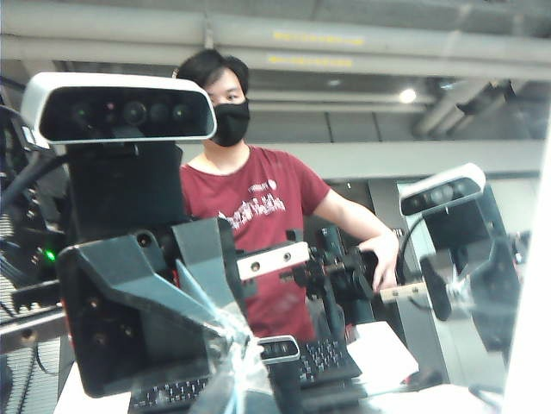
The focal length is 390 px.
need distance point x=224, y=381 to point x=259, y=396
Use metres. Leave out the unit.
0.008
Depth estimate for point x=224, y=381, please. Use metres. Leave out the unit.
0.083
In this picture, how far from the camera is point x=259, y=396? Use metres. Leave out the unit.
0.079
